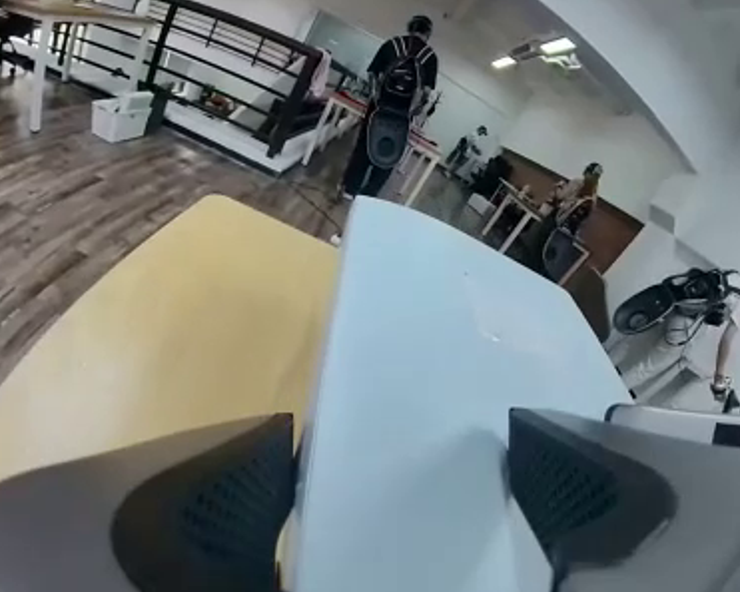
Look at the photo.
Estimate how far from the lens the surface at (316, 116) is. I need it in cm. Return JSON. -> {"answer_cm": 309}
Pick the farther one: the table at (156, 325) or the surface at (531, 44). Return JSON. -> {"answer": "surface at (531, 44)"}
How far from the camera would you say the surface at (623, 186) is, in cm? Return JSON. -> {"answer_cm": 310}
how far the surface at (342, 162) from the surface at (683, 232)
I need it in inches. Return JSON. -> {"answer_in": 159}
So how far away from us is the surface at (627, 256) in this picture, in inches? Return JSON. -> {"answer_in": 104}
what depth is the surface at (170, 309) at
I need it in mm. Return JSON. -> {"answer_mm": 255}
